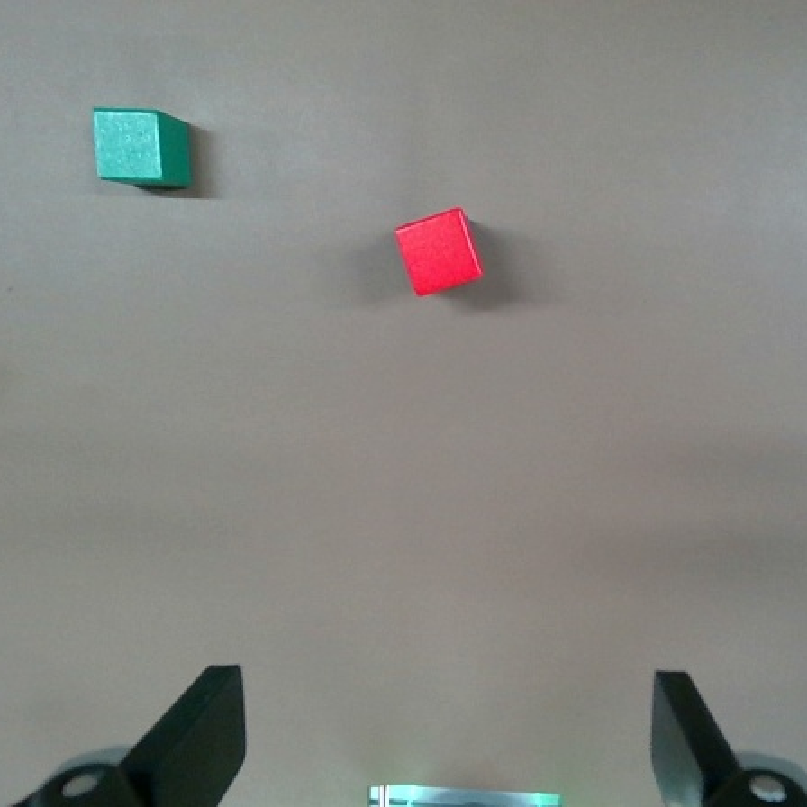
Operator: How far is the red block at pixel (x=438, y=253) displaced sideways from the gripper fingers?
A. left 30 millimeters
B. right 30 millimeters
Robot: A
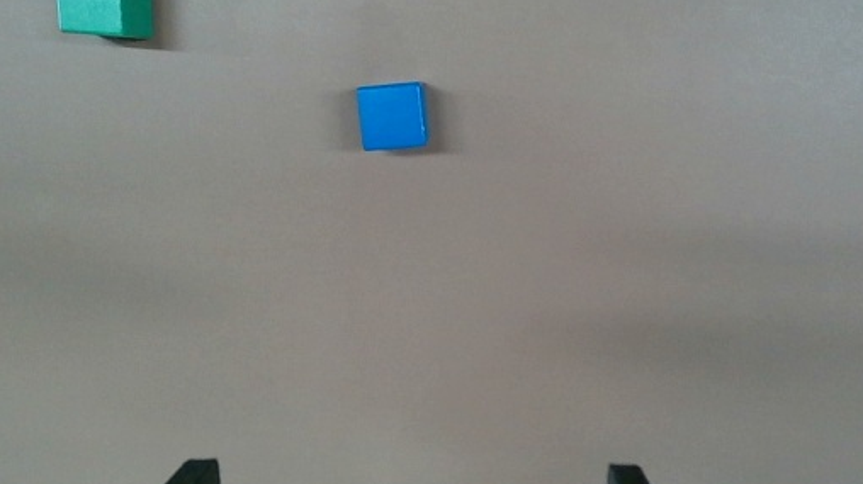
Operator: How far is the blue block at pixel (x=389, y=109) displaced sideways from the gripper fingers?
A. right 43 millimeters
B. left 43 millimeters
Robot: B
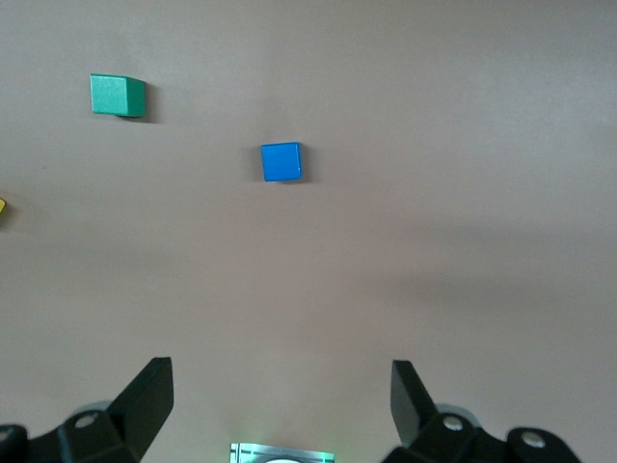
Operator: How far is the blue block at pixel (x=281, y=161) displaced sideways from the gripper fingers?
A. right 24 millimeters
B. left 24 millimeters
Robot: B
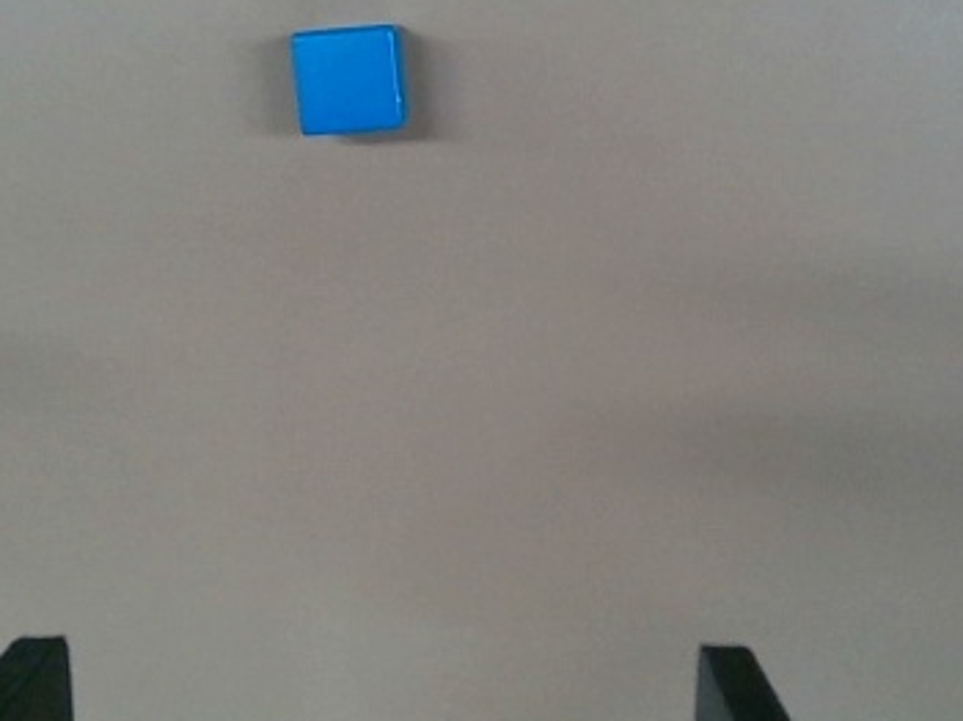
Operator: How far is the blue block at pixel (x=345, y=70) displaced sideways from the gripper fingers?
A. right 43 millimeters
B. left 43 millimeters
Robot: B
